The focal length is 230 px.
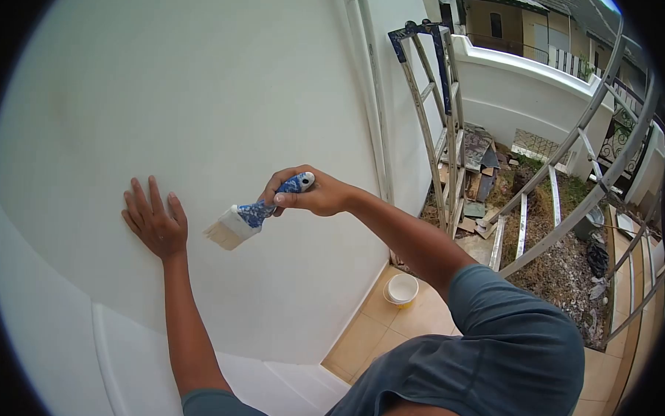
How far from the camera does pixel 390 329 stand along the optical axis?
1327 mm

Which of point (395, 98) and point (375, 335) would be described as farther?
point (375, 335)

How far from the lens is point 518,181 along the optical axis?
147.9 cm

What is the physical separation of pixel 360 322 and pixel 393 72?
4.701ft

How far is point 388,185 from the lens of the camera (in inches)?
41.12

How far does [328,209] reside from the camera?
31.6 cm

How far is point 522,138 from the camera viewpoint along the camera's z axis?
296.5 centimetres

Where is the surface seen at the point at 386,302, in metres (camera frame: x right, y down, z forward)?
(0.355, 0.618, 1.366)

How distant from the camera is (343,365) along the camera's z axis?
1.222m

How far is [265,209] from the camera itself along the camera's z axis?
0.326m

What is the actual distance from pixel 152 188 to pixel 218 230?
0.143m

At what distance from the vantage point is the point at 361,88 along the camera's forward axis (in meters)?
0.681

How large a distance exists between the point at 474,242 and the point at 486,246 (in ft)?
0.374

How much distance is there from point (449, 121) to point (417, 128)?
515 millimetres

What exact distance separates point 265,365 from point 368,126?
3.255 ft

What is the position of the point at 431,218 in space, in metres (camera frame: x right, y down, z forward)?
(0.875, 0.089, 1.880)

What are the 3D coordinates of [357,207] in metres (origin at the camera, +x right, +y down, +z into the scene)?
(0.037, -0.001, 0.329)

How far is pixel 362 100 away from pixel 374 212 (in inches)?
21.29

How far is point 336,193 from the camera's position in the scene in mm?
317
